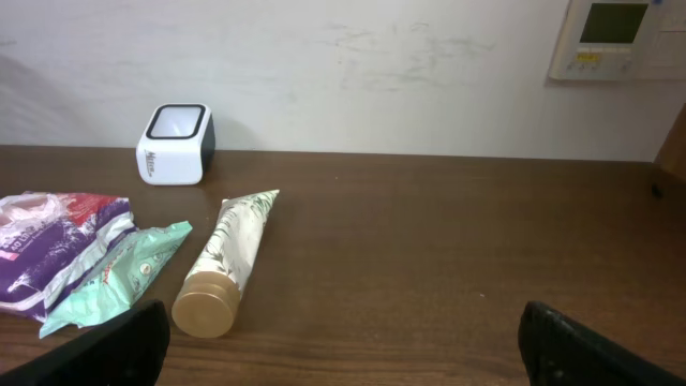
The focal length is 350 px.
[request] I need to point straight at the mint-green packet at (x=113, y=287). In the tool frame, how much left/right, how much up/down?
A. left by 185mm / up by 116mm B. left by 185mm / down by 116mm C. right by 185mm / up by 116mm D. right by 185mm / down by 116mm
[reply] B.
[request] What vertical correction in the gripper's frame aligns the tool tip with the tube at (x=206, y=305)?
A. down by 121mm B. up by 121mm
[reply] A.
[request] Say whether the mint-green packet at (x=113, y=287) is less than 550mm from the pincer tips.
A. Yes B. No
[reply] A.
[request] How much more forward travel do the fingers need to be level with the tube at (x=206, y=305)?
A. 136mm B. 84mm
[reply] A.
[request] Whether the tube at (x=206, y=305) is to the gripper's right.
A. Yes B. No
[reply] B.
